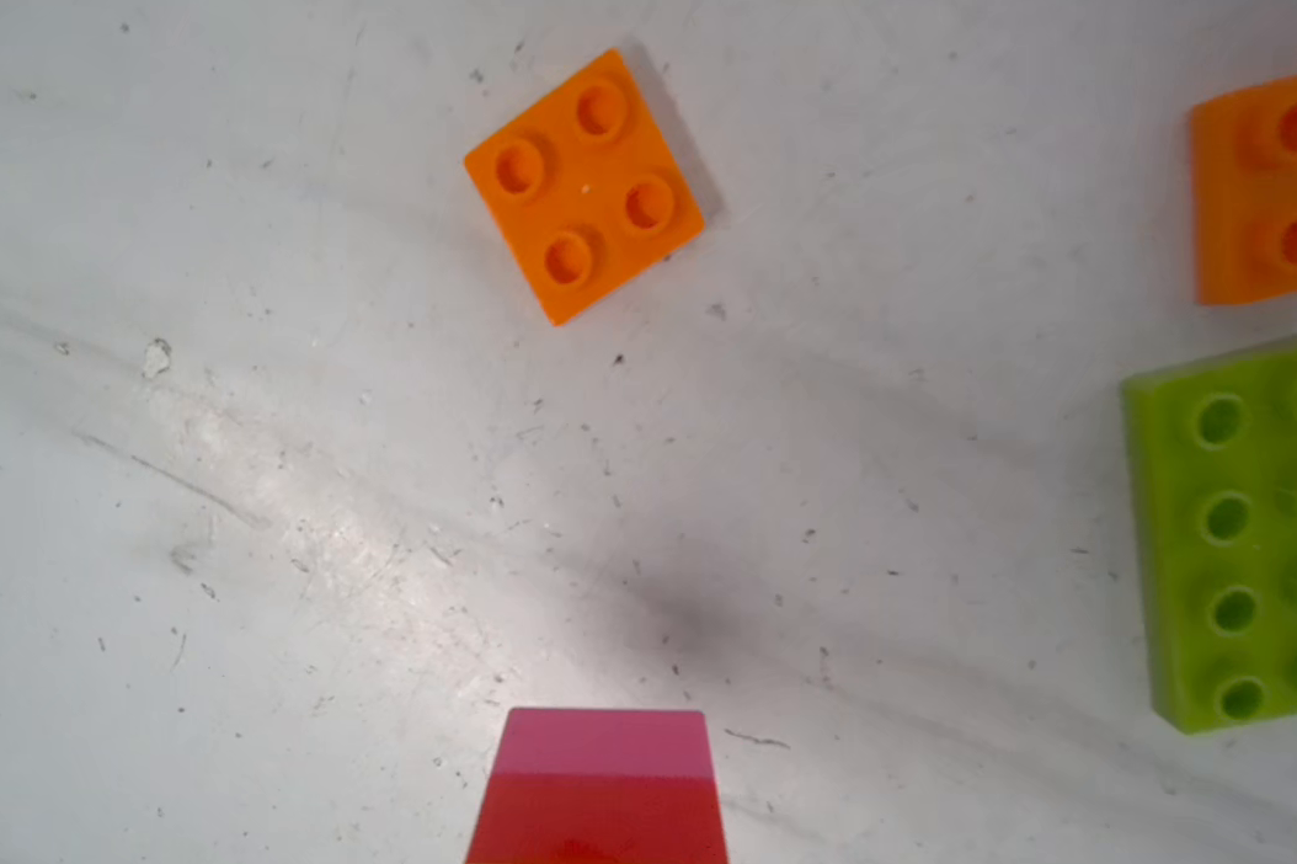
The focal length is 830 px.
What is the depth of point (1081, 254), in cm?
14.9
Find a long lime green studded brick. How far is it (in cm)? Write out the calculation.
Position in the image: (1242, 421)
Edge pixels: (1233, 353), (1270, 718)
Apparent span = √((1270 - 1233)² + (718 - 353)²) = 367 px
Real span ≈ 6.3 cm
Distance from the camera = focal length · real span / apparent span = 830 · 6.3 / 367 = 14.2 cm
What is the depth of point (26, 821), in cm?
18.8
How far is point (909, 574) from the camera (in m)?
0.163
